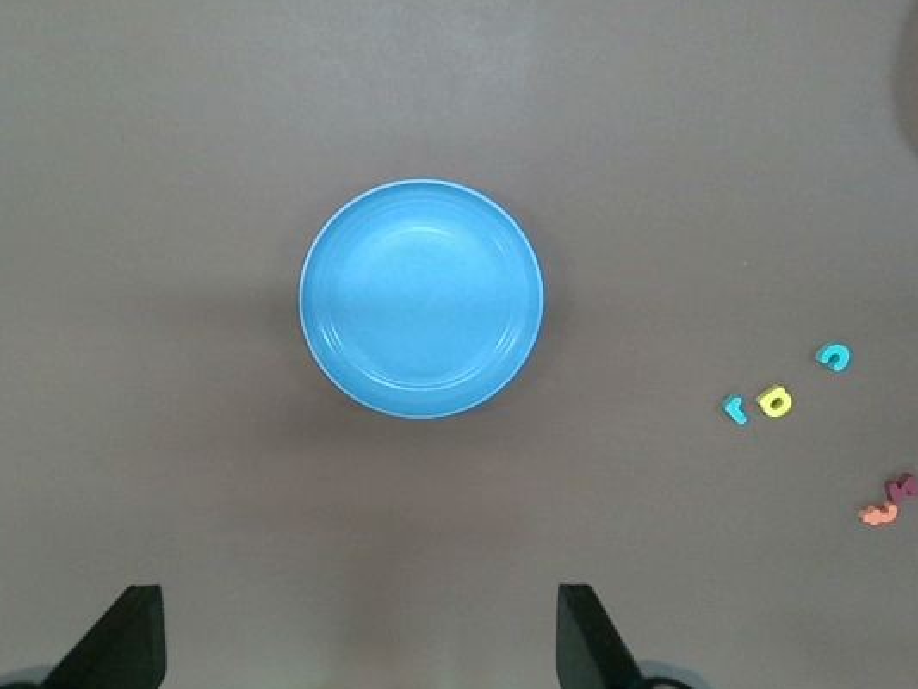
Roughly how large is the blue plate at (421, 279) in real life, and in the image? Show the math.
Physical span ≈ 19.6 cm
Edges: (300, 298), (541, 298)
Apparent span = 541 − 300 = 241 px
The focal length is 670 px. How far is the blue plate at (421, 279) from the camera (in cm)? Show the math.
Depth = focal length × physical span ÷ apparent span = 670 × 19.6 ÷ 241 = 54.5 cm
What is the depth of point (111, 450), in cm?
60.2
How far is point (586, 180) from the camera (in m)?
0.540
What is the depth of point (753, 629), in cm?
65.6
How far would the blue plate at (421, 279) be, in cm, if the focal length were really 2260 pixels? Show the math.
Depth = focal length × physical span ÷ apparent span = 2260 × 19.6 ÷ 241 = 183.8 cm
